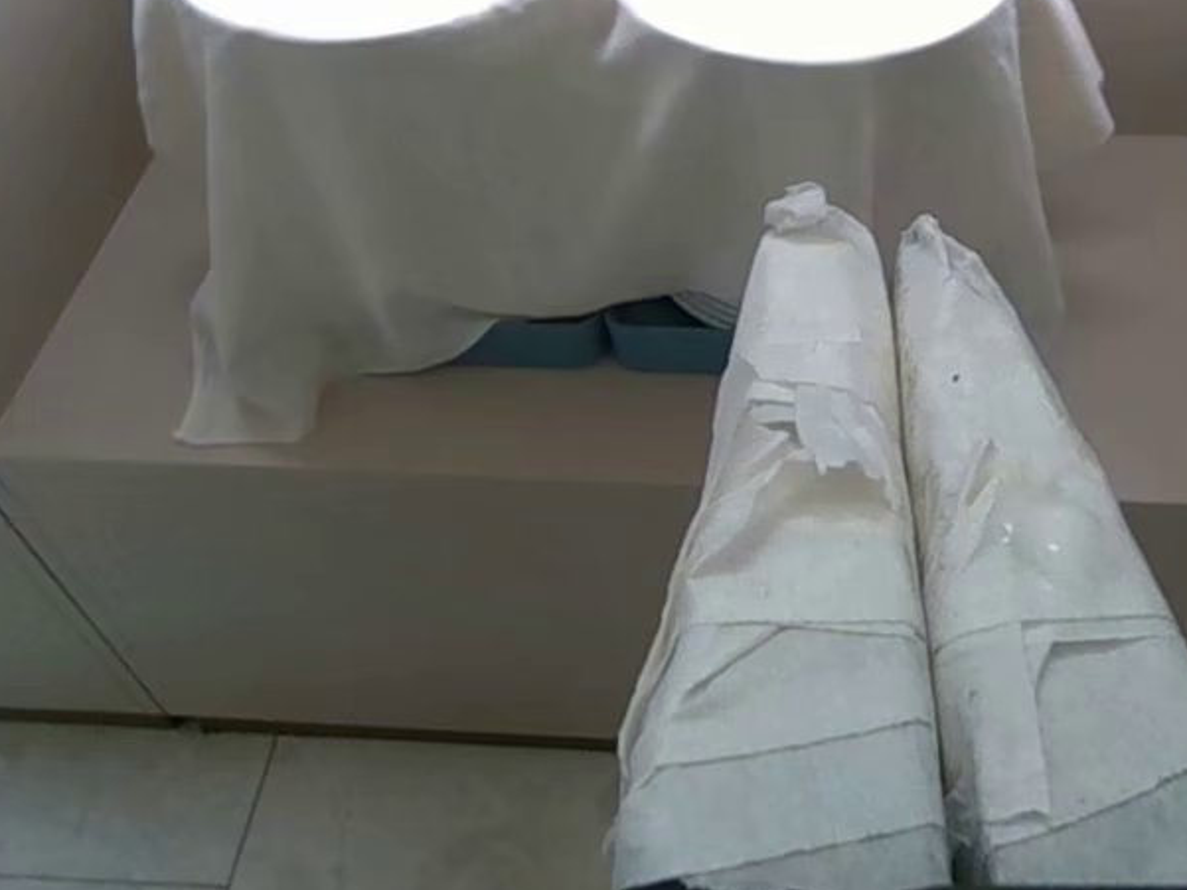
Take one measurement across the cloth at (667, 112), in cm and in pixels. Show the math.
Actual size ≈ 51.4 cm
Edges: (203, 167), (1095, 63)
Apparent size = √((1095 − 203)² + (167 − 63)²) = 898 px
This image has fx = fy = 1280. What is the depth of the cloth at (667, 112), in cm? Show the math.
Distance = focal length × actual size / apparent size = 1280 × 51.4 / 898 = 73.3 cm
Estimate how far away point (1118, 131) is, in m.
0.996
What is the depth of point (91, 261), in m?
0.900
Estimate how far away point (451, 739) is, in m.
1.097
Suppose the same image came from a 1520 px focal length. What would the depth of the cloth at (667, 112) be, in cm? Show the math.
Distance = focal length × actual size / apparent size = 1520 × 51.4 / 898 = 87.0 cm
